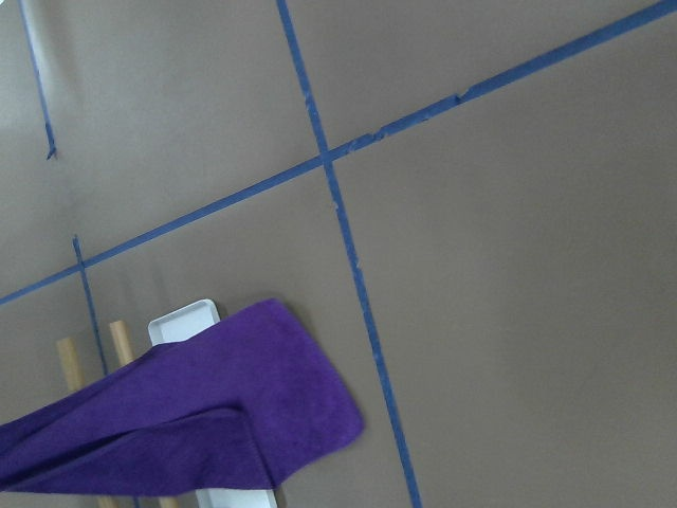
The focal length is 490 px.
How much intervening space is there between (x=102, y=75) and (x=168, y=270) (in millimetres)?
259

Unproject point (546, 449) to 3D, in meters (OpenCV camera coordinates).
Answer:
(0.158, 0.151, 0.374)

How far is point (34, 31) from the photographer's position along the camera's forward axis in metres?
0.668

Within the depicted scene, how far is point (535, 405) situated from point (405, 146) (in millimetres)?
231

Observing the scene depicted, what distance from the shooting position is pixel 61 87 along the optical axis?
646 millimetres

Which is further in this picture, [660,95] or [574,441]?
[574,441]

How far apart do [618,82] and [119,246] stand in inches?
21.83

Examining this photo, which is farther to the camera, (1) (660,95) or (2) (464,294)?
(2) (464,294)

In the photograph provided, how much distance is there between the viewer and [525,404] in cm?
37.9

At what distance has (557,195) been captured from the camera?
356mm

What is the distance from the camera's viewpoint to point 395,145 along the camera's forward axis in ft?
1.367

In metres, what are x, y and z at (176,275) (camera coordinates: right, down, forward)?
(-0.189, 0.027, 0.565)

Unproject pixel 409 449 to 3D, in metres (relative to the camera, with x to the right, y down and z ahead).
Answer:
(0.062, 0.174, 0.432)

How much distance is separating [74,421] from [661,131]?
56.9cm

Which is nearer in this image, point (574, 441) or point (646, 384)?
point (646, 384)

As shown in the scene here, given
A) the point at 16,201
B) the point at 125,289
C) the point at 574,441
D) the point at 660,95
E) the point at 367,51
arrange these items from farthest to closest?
the point at 16,201 > the point at 125,289 > the point at 367,51 > the point at 574,441 > the point at 660,95

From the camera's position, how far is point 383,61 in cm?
41.6

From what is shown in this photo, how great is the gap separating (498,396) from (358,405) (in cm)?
13.1

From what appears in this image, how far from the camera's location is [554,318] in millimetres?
364

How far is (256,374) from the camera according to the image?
49.1cm

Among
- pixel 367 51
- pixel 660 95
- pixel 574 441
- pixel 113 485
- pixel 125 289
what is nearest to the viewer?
pixel 660 95

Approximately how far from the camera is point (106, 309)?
2.090 ft

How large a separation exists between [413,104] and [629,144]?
0.163 metres
